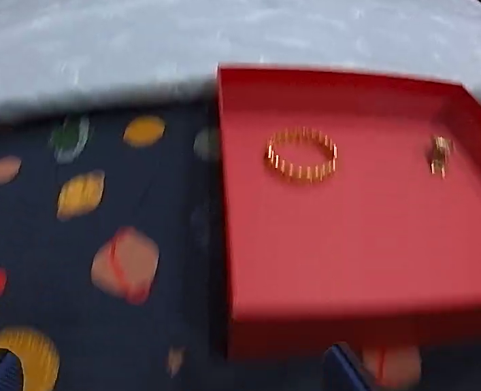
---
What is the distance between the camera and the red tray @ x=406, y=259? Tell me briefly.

Maybe 10 in.

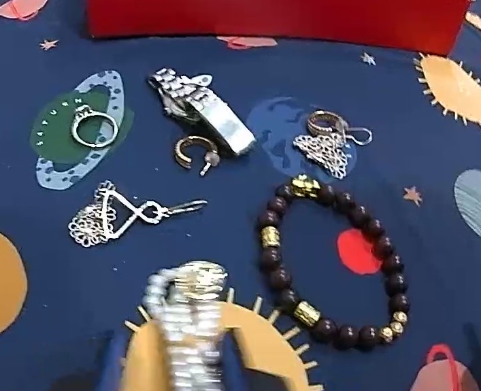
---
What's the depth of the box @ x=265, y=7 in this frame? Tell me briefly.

9 in, roughly.

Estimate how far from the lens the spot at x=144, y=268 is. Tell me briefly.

5 in.

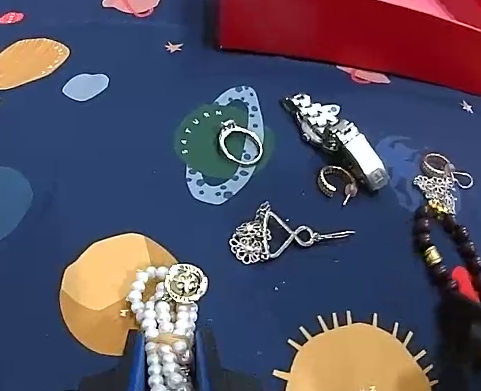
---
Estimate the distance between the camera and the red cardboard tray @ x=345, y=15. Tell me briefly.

Somewhere near 9 in.

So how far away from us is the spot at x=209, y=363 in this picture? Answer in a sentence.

That's 4 in.

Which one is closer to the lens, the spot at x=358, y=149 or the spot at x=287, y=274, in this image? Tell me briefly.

The spot at x=287, y=274, it seems.

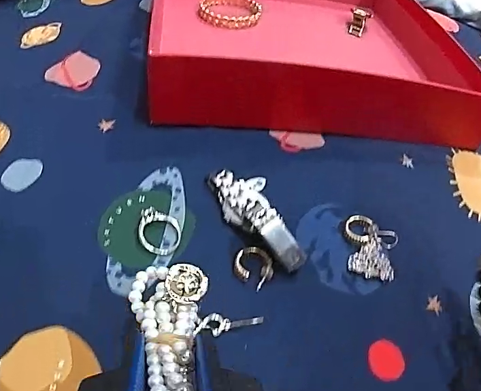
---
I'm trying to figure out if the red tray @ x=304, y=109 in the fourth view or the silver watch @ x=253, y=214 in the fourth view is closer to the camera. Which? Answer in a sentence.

The silver watch is nearer the lens.

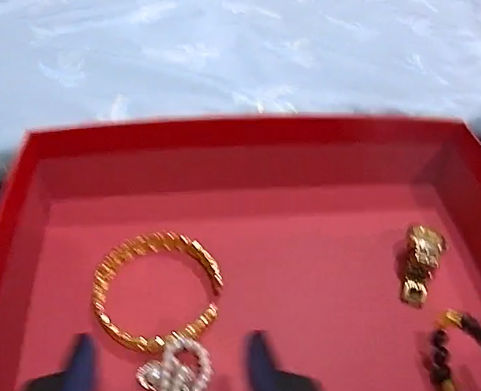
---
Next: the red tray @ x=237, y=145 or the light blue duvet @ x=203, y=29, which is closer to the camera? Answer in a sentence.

The red tray is closest.

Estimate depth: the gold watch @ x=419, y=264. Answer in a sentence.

That's 7 in.

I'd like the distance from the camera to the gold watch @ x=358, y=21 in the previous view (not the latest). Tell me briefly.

Approximately 15 in.

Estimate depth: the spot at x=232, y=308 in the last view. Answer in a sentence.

It's 7 in away.

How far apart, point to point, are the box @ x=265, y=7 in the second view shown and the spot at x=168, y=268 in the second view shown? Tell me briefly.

Close to 6 in.

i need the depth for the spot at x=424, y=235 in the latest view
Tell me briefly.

8 in from the camera.

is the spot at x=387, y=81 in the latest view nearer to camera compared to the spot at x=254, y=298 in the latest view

nope

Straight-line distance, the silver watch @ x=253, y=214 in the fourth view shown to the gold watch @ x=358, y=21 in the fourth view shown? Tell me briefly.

11 in

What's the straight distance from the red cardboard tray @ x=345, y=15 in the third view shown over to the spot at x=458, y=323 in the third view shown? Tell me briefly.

Close to 7 in.

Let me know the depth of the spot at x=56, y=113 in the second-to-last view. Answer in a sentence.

I'd estimate 10 in.

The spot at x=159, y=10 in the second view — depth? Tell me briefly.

Estimated at 8 in.

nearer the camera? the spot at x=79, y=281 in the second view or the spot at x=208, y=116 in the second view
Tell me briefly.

The spot at x=79, y=281 in the second view.

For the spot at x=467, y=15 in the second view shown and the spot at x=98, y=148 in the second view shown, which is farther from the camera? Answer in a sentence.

The more distant is the spot at x=467, y=15 in the second view shown.

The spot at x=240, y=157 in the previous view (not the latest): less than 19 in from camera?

yep

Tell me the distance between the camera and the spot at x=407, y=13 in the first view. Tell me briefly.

Depth: 23 in.

